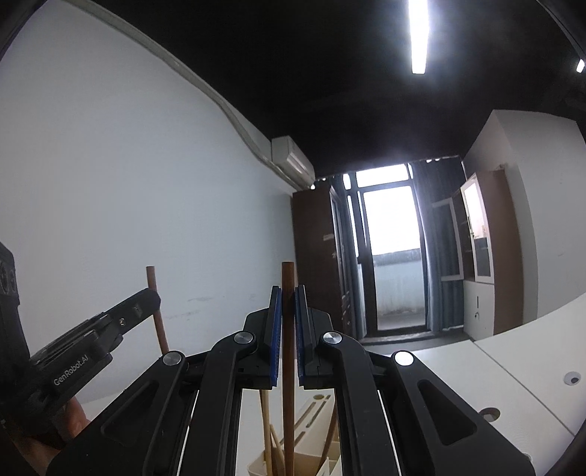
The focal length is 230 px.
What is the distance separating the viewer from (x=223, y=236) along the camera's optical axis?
1268 millimetres

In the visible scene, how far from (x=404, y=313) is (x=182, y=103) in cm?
328.9

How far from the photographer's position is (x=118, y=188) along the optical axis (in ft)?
2.17

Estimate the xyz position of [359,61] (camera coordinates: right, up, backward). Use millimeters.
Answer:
(573, 1519, -1472)

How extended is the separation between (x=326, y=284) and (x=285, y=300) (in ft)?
6.81

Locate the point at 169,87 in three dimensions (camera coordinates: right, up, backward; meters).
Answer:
(-0.661, 0.813, -0.899)

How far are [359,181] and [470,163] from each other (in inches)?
64.46

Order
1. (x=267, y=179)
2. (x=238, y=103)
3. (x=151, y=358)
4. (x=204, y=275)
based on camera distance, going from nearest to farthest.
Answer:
(x=151, y=358)
(x=204, y=275)
(x=238, y=103)
(x=267, y=179)

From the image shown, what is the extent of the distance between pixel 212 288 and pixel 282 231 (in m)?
1.04

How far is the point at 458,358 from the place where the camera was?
0.49 metres

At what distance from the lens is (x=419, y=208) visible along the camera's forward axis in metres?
2.61

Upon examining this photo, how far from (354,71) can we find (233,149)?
1299 mm

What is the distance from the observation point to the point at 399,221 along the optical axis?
288.4cm

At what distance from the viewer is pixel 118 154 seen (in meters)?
0.65

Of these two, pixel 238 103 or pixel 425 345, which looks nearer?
pixel 238 103

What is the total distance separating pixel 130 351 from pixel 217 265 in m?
0.67

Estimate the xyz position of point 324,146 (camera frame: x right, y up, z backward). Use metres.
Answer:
(0.387, 1.111, -2.620)

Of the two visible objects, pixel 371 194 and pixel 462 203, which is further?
pixel 371 194

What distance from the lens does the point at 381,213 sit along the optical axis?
2996 mm

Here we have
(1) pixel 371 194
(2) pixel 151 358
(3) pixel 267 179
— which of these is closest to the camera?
(2) pixel 151 358

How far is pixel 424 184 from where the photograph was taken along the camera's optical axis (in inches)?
101.81

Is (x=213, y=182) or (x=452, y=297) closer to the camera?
(x=213, y=182)

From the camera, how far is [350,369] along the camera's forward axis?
61 mm
